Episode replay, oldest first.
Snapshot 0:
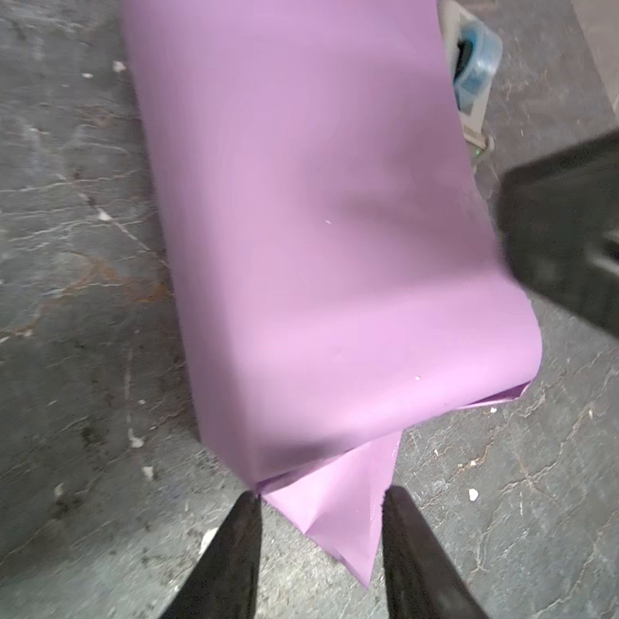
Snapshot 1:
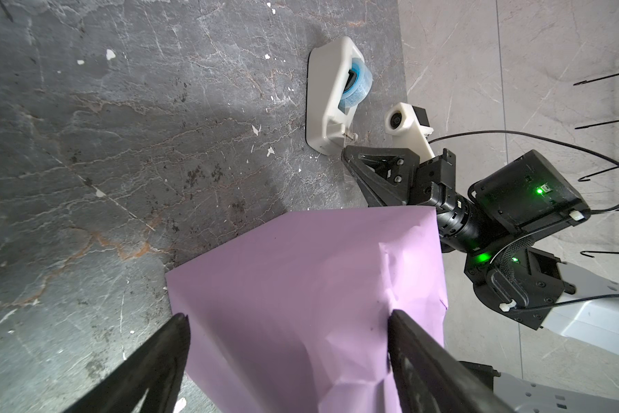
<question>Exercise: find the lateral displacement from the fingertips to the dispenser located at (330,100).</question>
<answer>Right by 5.0cm.</answer>
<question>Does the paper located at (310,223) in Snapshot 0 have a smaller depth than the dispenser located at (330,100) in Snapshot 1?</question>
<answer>Yes.</answer>
